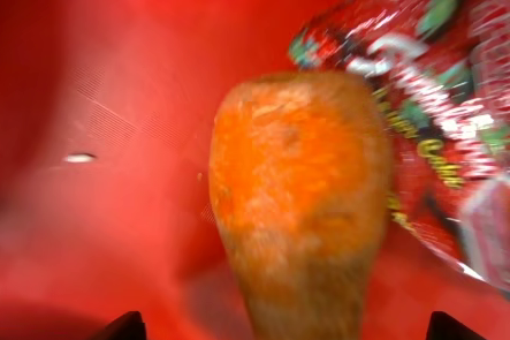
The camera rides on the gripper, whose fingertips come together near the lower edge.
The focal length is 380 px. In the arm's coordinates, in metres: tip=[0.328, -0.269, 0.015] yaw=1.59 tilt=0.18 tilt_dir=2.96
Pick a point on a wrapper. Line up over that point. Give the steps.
Wrapper: at (502, 196)
Spot straight below the gripper: (285, 331)
Error right in the image ≈ 0.057 m
Error up in the image ≈ 0.033 m
Image right, in the arm's axes = (cos(yaw), sin(yaw)) = (cos(1.59), sin(1.59)) = (-0.019, 1.000)
Image up, in the arm's axes = (-sin(yaw), cos(yaw)) = (-1.000, -0.019)
Move = error right · image right + error up · image up = 0.057 · (-0.019, 1.000) + 0.033 · (-1.000, -0.019) = (-0.034, 0.056) m
New position = tip + move = (0.328, -0.269) + (-0.034, 0.056) = (0.294, -0.213) m
Distance to move = √((-0.034)² + 0.056²) = 0.066 m
Lined up to begin with (within 0.02 m)? 0.066 ≥ 0.02, so no
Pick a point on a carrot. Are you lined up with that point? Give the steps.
Carrot: at (301, 153)
Spot straight below the gripper: (285, 331)
Error right in the image ≈ 0.002 m
Error up in the image ≈ 0.048 m
Image right, in the arm's axes = (cos(yaw), sin(yaw)) = (cos(1.59), sin(1.59)) = (-0.019, 1.000)
Image up, in the arm's axes = (-sin(yaw), cos(yaw)) = (-1.000, -0.019)
Move = error right · image right + error up · image up = 0.002 · (-0.019, 1.000) + 0.048 · (-1.000, -0.019) = (-0.048, 0.001) m
New position = tip + move = (0.328, -0.269) + (-0.048, 0.001) = (0.280, -0.268) m
Distance to move = √((-0.048)² + 0.001²) = 0.048 m
Lined up (within 0.02 m)? 0.048 ≥ 0.02, so no
